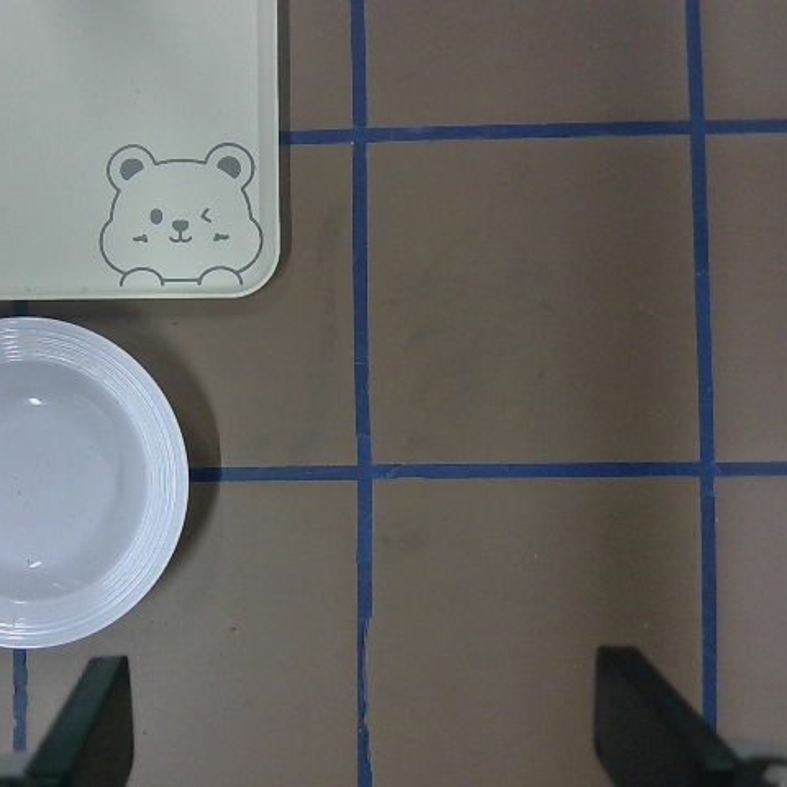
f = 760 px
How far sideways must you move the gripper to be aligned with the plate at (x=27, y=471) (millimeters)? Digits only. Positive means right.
-208
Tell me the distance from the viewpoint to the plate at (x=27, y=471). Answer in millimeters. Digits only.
536
